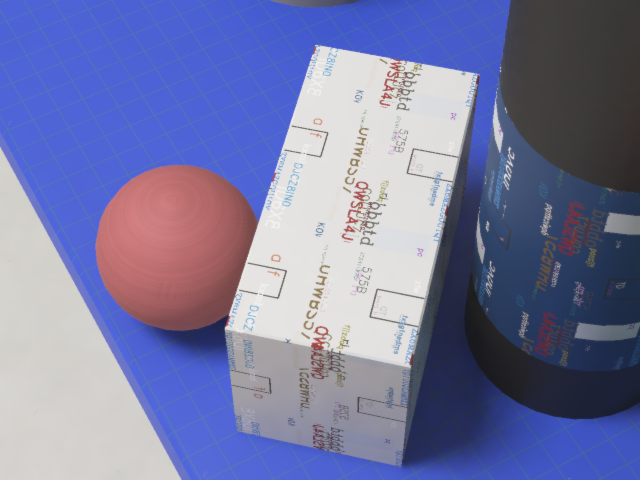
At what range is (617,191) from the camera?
458 millimetres

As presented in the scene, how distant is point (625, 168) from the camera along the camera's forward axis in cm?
44.8

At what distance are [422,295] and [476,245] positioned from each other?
47 mm

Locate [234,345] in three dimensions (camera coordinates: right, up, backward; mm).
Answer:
(-30, -38, -525)

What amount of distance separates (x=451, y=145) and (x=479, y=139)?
0.107m

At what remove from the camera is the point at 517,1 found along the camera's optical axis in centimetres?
44.0

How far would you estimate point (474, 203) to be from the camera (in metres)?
0.645

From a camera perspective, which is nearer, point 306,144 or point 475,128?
point 306,144

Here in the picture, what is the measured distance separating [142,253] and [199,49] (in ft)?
0.539

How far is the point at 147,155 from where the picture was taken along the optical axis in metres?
0.660

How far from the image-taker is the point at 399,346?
51.1 centimetres

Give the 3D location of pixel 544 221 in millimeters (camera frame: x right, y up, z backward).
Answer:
(75, 6, -489)

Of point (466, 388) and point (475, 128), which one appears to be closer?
point (466, 388)

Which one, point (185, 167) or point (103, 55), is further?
point (103, 55)

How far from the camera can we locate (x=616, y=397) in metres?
0.574

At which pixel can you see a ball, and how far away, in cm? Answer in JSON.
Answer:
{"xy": [175, 246], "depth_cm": 55.9}

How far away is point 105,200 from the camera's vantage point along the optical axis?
0.647m

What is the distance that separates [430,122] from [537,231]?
0.088 metres
